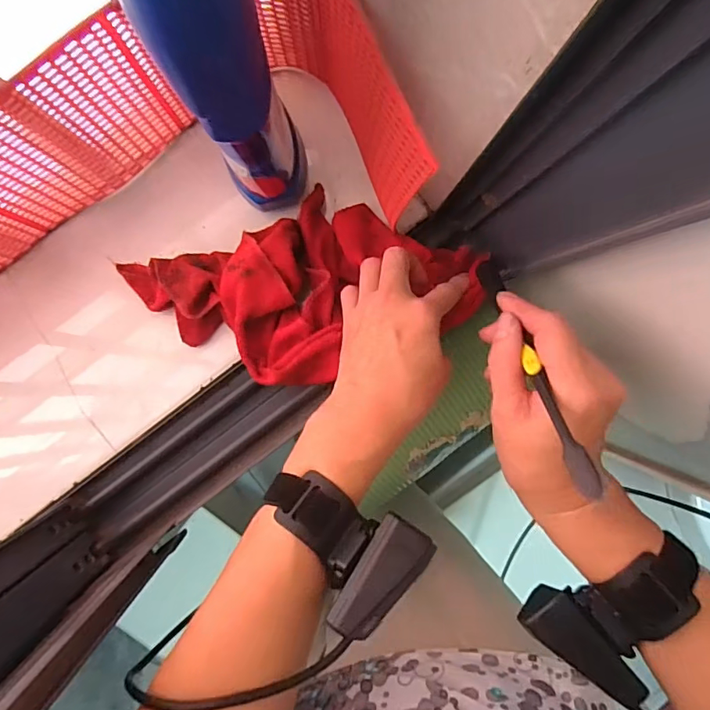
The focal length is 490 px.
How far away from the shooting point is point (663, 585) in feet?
0.871

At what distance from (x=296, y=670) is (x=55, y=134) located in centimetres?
38.0

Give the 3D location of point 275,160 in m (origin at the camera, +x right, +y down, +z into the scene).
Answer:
(-0.061, -0.149, 0.378)

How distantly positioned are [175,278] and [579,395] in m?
0.318

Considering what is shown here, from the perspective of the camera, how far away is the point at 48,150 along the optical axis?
35.6 centimetres

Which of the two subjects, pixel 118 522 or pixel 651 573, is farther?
pixel 118 522

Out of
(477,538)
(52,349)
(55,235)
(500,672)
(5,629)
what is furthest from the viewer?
(477,538)

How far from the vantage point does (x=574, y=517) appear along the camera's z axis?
0.287 meters

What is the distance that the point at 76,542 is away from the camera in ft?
1.287

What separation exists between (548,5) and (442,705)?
0.363 m

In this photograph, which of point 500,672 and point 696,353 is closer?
point 696,353

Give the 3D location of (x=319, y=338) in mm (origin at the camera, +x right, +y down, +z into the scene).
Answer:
(-27, -13, 380)

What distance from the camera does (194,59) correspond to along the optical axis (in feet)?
0.786

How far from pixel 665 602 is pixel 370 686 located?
0.619 feet

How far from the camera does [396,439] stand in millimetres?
306

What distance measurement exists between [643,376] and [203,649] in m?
0.319

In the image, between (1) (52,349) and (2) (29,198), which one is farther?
(1) (52,349)

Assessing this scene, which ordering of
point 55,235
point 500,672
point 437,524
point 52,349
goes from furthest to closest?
point 52,349 → point 437,524 → point 55,235 → point 500,672

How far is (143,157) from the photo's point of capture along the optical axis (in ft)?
1.392

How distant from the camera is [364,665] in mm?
357

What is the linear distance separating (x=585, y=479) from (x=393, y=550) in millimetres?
114

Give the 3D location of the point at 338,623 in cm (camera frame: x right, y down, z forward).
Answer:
(-0.9, 14.6, 26.8)

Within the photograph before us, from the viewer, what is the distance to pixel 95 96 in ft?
1.121
